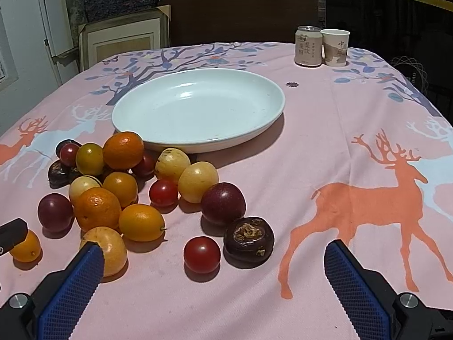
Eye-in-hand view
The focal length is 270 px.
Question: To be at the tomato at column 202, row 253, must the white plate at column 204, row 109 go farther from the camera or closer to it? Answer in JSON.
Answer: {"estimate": "closer"}

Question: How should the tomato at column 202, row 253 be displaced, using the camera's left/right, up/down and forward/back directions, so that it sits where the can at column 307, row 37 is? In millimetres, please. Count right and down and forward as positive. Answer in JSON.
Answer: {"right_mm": 217, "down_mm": -355, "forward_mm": 336}

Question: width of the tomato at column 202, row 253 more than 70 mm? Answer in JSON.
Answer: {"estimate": false}

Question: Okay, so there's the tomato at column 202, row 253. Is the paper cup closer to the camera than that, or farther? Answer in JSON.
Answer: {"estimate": "farther"}

